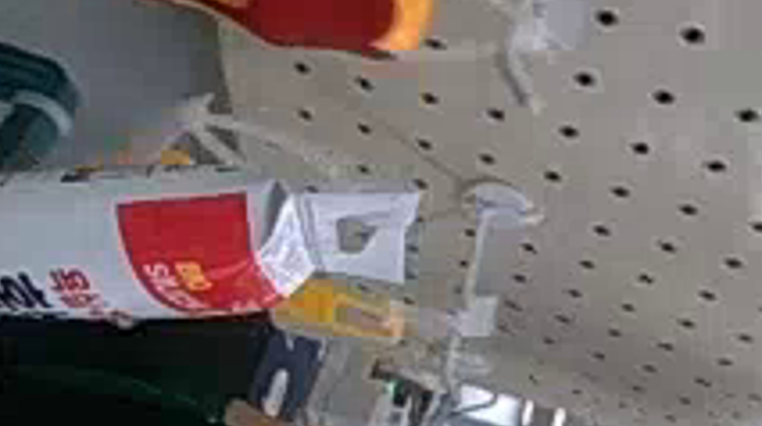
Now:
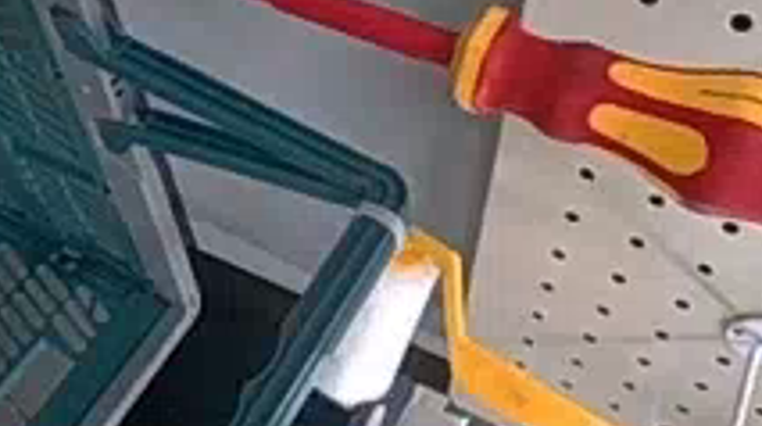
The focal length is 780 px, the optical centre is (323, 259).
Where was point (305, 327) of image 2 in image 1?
out of view
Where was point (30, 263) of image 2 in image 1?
out of view
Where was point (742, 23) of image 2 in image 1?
out of view
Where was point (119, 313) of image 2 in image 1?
out of view
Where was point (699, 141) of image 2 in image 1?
out of view
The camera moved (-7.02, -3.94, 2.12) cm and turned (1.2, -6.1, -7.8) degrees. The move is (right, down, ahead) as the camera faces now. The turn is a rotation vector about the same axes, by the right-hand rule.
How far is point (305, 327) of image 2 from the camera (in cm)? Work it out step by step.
Same point in image 1: out of view, so can't triangulate
Depth by eye ≈ 20.1 cm
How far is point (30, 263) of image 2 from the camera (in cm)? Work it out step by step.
Same point in image 1: out of view, so can't triangulate
Depth by eye ≈ 39.6 cm
